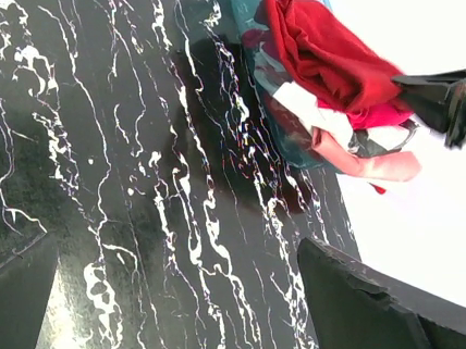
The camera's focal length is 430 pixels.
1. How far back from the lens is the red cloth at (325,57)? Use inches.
Maybe 20.0 in.
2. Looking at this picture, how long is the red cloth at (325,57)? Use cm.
Around 25.8 cm, longest side.
